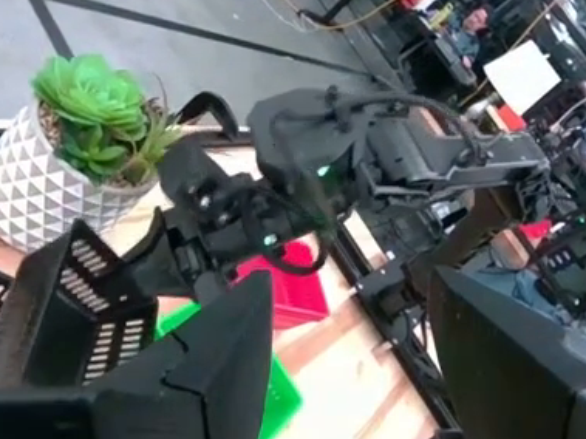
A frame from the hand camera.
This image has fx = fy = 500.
Is the point at (452, 50) at a shallower depth than the point at (67, 221)? True or false?
False
I need to know if the point at (494, 438) is closer than 4 cm to the camera. True or false?
False
What's the depth of the point at (121, 44) in this frame? Reply in plain English.
The point at (121, 44) lies at roughly 240.6 cm from the camera.
Would you say the point at (478, 316) is behind the point at (299, 107), depth-wise, from the camera's view? True or false?
False
camera to the point at (524, 207) distance pls
Reply in plain English.
From where the picture was taken, the point at (524, 207) is about 54.6 cm away.
Give the 3D distance separating the point at (121, 44) and the point at (478, 316). Reply in plain English.
The vector from the point at (121, 44) to the point at (478, 316) has a length of 262.5 cm.
